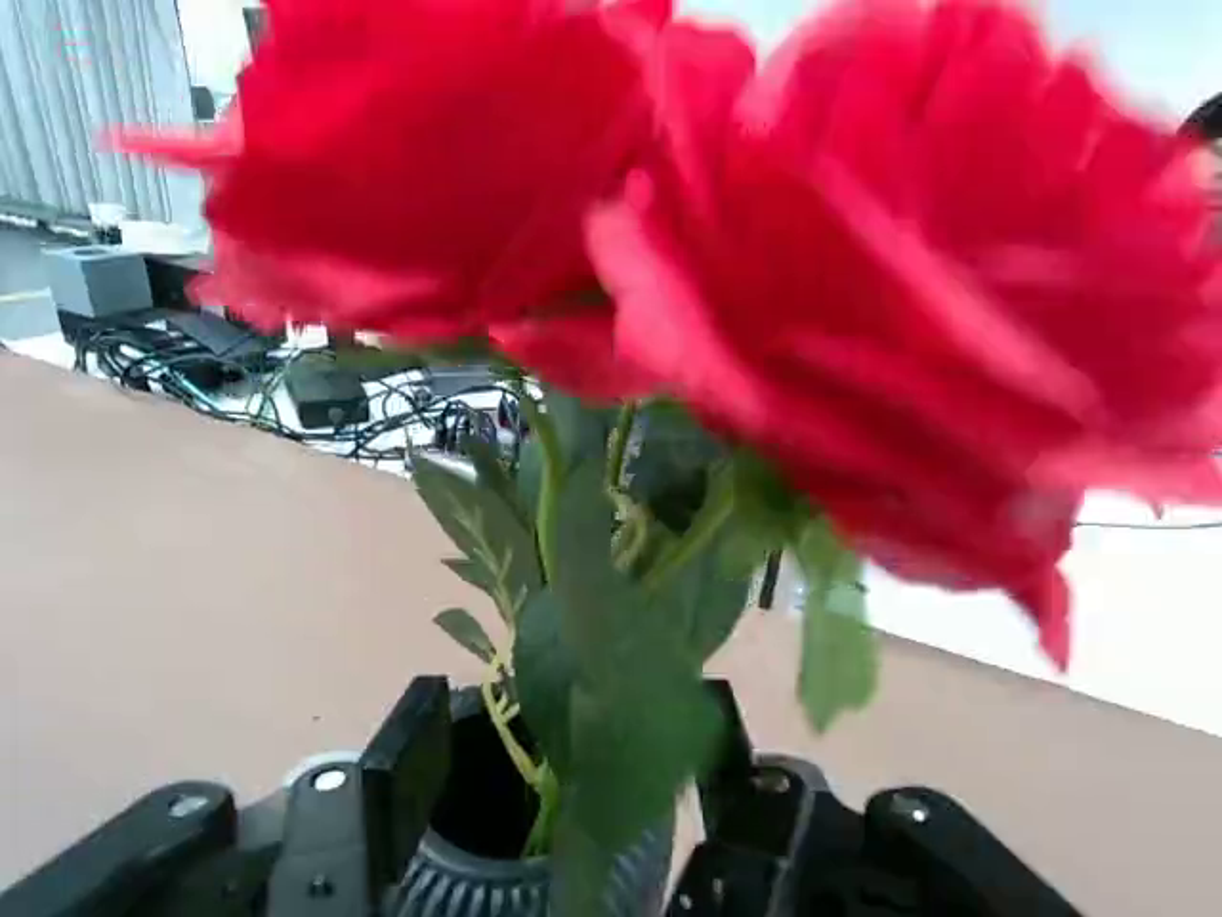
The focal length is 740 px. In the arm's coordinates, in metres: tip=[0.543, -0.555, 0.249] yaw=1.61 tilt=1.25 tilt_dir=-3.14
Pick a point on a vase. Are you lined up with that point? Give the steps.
Vase: at (468, 870)
Spot straight below the gripper: (575, 709)
Error right in the image ≈ -0.026 m
Error up in the image ≈ 0.018 m (measured parallel to the ground, though from here the point appears below the landing spot)
Image right, in the arm's axes = (cos(yaw), sin(yaw)) = (cos(1.61), sin(1.61)) = (-0.039, 0.999)
Image up, in the arm's axes = (-sin(yaw), cos(yaw)) = (-0.999, -0.039)
Move = error right × image right + error up × image up = -0.026 × (-0.039, 0.999) + 0.018 × (-0.999, -0.039) = (-0.017, -0.027) m
New position = tip + move = (0.543, -0.555) + (-0.017, -0.027) = (0.526, -0.582) m
Distance to move = √((-0.017)² + (-0.027)²) = 0.032 m
Lined up (within 0.02 m)? 0.032 ≥ 0.02, so no
